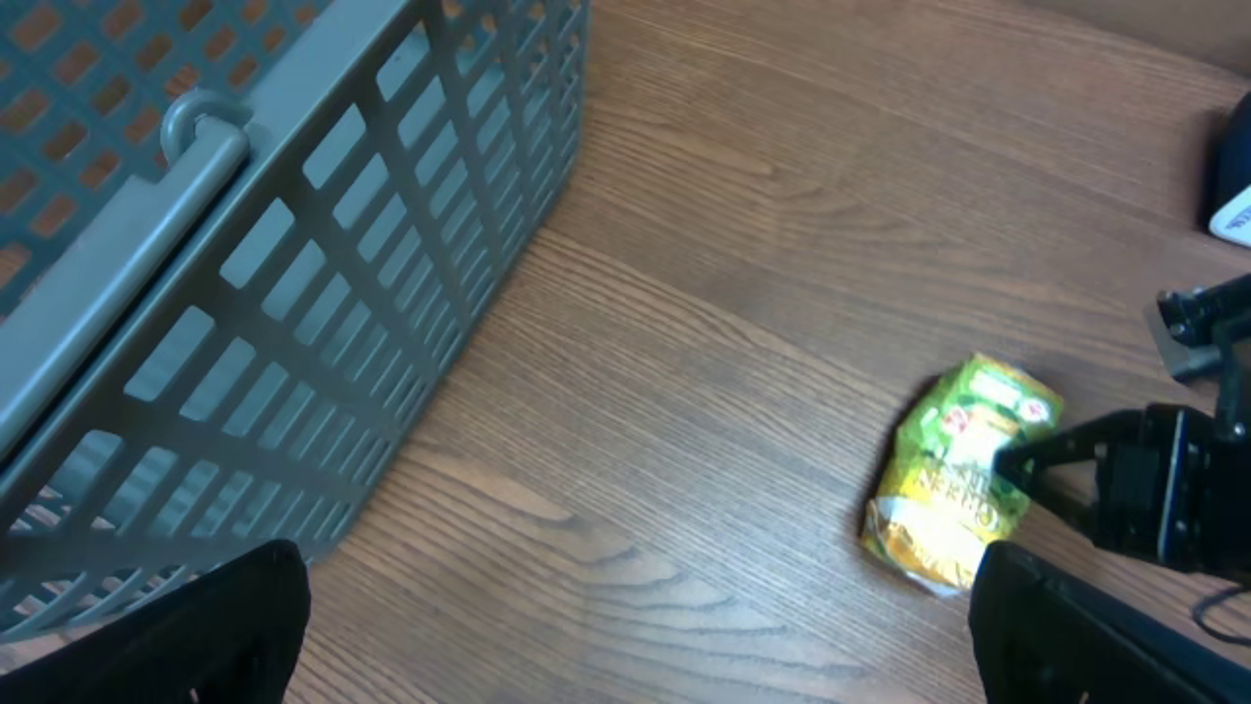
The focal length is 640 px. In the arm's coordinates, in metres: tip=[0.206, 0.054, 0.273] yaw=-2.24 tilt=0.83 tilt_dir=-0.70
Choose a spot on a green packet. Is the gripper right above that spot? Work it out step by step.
Green packet: pixel (945, 507)
Where the gripper would land: (610, 596)
Gap right in the picture ≈ 0.179 m
Gap up in the picture ≈ 0.045 m
Picture right, in the arm's axes = (cos(yaw), sin(yaw)) = (cos(-2.24), sin(-2.24)) = (-0.620, -0.784)
Picture up, in the arm's axes = (-sin(yaw), cos(yaw)) = (0.784, -0.620)
Move = gap right × picture right + gap up × picture up = 0.179 × (-0.620, -0.784) + 0.045 × (0.784, -0.620) = (-0.076, -0.168) m
Target = tip + move = (0.206, 0.054) + (-0.076, -0.168) = (0.130, -0.114) m
Length of the move = √((-0.076)² + (-0.168)²) = 0.184 m
Lined up (within 0.02 m)? 0.184 ≥ 0.02, so no
